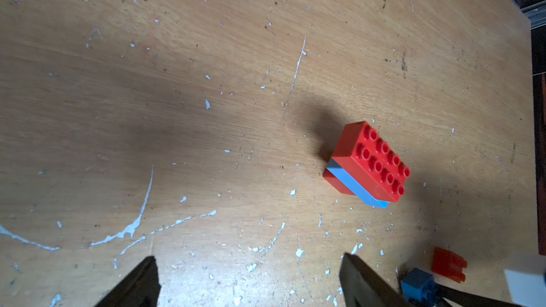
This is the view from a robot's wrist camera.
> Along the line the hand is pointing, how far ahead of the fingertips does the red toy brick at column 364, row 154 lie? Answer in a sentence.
Along where the gripper points, the separation between its tips and the red toy brick at column 364, row 154 is 3.2 in.
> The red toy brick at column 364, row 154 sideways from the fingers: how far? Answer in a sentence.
The side offset from the fingertips to the red toy brick at column 364, row 154 works out to 3.5 in to the right.
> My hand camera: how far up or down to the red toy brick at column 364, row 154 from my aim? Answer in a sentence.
In the gripper's frame, the red toy brick at column 364, row 154 sits relative to its pointing line, up or down, at 0.3 in up.
